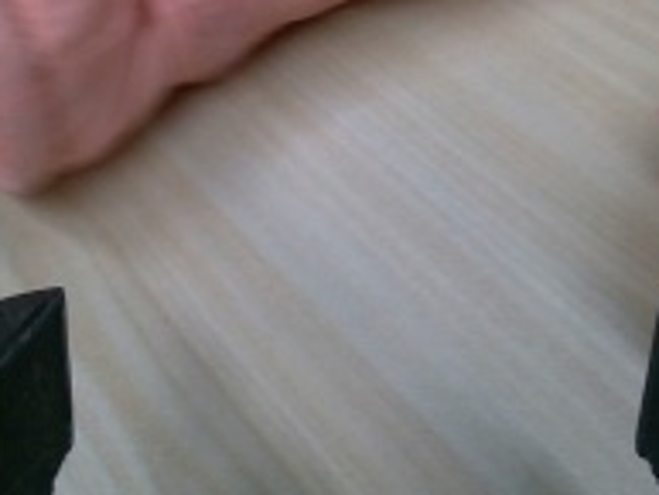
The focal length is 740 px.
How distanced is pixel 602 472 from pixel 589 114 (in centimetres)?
7.4

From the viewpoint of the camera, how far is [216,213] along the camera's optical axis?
151mm

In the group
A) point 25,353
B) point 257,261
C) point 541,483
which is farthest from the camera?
point 257,261

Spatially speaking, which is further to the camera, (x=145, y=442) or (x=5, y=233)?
(x=5, y=233)

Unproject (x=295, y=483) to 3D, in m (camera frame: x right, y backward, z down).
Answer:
(-0.006, -0.125, 0.040)

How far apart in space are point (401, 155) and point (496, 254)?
2.9 centimetres

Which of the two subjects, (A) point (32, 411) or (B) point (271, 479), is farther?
(B) point (271, 479)

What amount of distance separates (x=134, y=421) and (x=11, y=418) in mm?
58

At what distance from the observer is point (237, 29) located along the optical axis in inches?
6.18

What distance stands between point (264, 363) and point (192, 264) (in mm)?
26

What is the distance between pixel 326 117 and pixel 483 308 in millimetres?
54

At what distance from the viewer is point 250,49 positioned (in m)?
0.169

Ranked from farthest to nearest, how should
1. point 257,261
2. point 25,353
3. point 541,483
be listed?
point 257,261
point 541,483
point 25,353

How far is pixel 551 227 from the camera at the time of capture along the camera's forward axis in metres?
0.145

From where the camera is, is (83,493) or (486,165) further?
(486,165)

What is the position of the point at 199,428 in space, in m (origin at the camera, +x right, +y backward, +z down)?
(-0.023, -0.130, 0.032)

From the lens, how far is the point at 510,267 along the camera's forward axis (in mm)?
142

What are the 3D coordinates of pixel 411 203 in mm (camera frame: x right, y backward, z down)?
(16, -150, -9)

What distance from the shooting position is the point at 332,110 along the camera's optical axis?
16.2cm

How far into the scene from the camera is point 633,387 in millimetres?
130

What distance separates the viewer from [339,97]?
164 mm

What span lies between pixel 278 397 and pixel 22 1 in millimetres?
81

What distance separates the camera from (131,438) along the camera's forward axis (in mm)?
130
